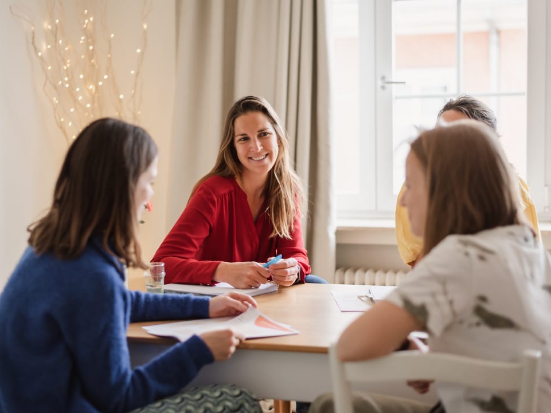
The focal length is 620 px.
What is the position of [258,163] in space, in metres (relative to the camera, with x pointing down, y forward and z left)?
(-0.16, 2.29, 0.06)

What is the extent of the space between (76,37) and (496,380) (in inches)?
116

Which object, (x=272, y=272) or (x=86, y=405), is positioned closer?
(x=86, y=405)

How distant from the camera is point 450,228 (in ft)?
3.68

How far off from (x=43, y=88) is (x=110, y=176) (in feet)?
6.63

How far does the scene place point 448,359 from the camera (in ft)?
3.11

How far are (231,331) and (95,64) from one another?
7.66ft

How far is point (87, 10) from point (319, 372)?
265 cm

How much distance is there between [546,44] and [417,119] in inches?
26.8

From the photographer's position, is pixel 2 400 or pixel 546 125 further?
pixel 546 125

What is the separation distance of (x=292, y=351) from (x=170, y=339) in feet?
0.90

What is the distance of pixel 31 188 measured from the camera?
2.98m

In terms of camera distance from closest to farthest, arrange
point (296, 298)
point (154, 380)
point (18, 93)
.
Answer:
point (154, 380), point (296, 298), point (18, 93)

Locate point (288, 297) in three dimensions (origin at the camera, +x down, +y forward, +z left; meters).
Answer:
(0.26, 1.79, -0.04)

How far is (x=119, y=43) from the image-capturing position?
10.9 ft

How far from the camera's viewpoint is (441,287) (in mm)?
1030

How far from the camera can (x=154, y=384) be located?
1223 millimetres

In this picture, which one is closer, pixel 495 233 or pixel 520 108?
pixel 495 233

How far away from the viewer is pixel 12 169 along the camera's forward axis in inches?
112

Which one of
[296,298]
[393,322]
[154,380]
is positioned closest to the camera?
[393,322]

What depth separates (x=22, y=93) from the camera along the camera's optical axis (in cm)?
288

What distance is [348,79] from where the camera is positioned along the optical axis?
319 cm

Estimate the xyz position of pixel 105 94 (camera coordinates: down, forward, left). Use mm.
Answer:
(-596, 3306, 908)
